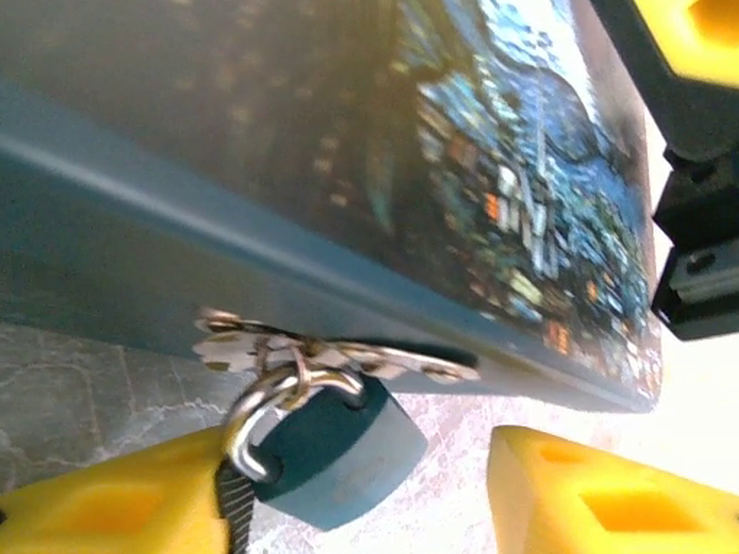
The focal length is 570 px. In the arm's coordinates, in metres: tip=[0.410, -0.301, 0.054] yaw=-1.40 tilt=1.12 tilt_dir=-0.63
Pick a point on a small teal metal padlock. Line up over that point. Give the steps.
Small teal metal padlock: at (336, 456)
Where the gripper would land: (368, 453)
Gap right in the image ~ -0.015 m
Gap up in the image ~ 0.002 m
Image right, in the arm's axes = (cos(yaw), sin(yaw)) = (cos(-1.40), sin(-1.40)) = (0.170, -0.985)
Image up, in the arm's axes = (-sin(yaw), cos(yaw)) = (0.985, 0.170)
Move = gap right * image right + gap up * image up = -0.015 * (0.170, -0.985) + 0.002 * (0.985, 0.170) = (-0.001, 0.015) m
Goal = tip + move = (0.410, -0.301) + (-0.001, 0.015) = (0.409, -0.286) m
Distance to move = sqrt((-0.001)**2 + 0.015**2) = 0.015 m
Lined up to begin with (within 0.02 m)? 0.015 < 0.02, so yes
